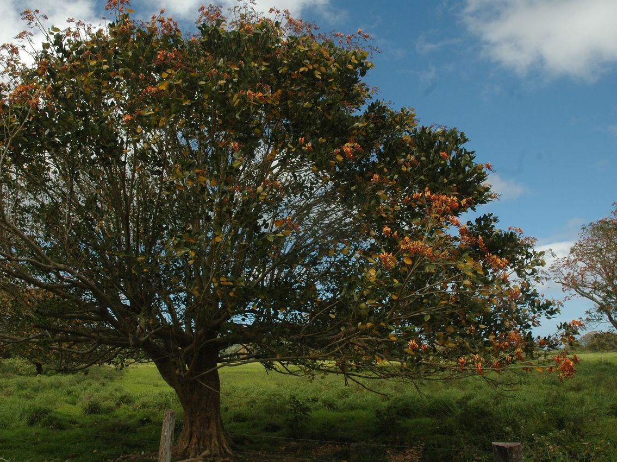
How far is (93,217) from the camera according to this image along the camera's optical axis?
11.4m

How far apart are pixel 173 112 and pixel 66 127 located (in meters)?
2.33

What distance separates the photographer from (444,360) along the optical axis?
9.46 m

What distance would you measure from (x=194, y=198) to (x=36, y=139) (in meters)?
3.90

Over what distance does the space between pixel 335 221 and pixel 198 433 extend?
7.11 metres

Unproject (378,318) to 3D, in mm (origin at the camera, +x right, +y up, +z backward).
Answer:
(1153, -1439, -8002)

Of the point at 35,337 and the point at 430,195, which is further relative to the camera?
the point at 35,337

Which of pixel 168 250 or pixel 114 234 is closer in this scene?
pixel 168 250

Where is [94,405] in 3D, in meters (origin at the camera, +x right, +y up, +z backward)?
(-10.08, -8.22, -22.64)

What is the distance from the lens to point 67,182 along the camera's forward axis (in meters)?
10.8

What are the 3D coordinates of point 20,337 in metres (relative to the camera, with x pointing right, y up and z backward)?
(-6.74, -2.49, -11.21)

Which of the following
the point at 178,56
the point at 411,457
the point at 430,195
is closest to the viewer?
the point at 430,195

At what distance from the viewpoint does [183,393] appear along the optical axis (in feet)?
44.5

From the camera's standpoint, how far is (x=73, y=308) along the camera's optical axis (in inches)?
503

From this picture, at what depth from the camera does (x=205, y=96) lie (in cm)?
922

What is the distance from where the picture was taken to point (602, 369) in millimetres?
34718

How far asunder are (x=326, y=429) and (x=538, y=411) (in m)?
7.19

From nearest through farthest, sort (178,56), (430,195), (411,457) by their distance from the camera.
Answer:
(430,195) < (178,56) < (411,457)

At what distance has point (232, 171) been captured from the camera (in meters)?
8.65

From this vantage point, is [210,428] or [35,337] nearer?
[35,337]

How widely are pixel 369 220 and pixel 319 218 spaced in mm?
1815

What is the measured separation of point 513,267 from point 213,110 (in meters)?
6.96

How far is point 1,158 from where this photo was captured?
7951 mm
